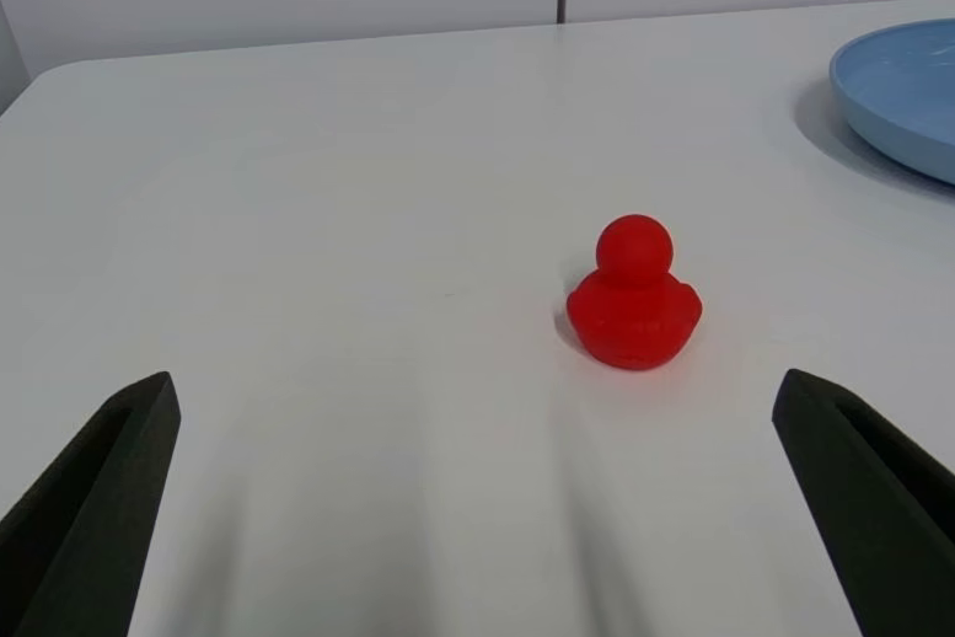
What is the depth value of the duck? Answer: 270 millimetres.
Exceeds 70 millimetres in width: the duck? Reply YES or NO. Answer: NO.
